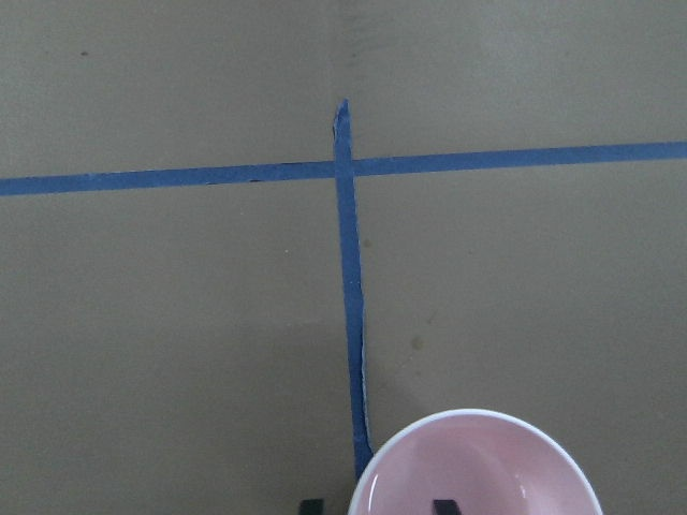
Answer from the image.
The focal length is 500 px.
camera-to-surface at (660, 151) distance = 27cm
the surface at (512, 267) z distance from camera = 26cm
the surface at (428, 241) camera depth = 26cm
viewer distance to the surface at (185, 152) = 27cm
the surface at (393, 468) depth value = 22cm
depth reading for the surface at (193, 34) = 29cm
